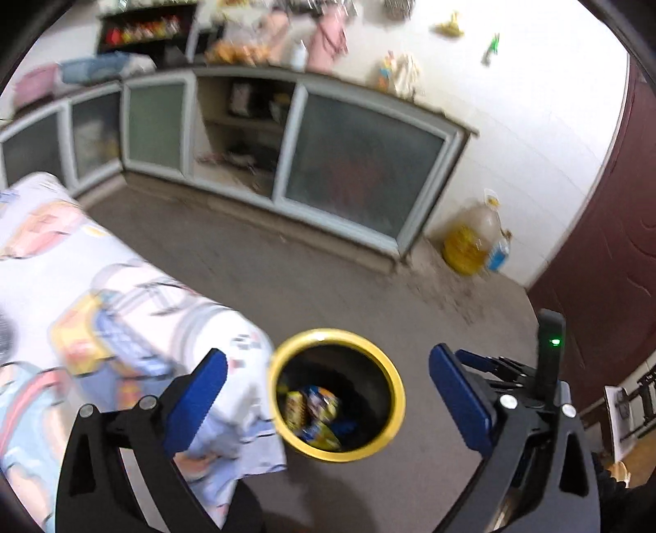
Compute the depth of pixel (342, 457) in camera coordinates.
34.0cm

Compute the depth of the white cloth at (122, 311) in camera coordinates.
14.8cm

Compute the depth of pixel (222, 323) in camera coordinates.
19.8cm

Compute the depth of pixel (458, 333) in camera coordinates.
101.2cm

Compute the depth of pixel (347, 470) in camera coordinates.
54.0cm

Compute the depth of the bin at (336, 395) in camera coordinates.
60.9cm

